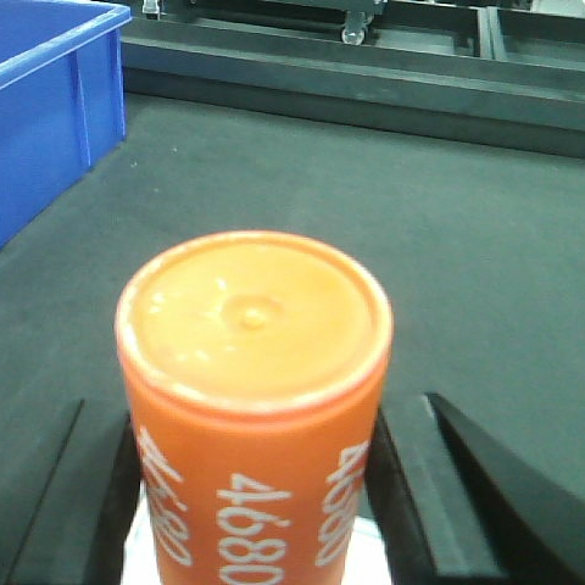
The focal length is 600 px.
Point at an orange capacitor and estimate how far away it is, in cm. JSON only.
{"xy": [254, 402], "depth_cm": 7.9}
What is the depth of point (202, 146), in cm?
82.5
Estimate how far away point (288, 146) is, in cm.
83.3
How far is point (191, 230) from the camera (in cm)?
64.5
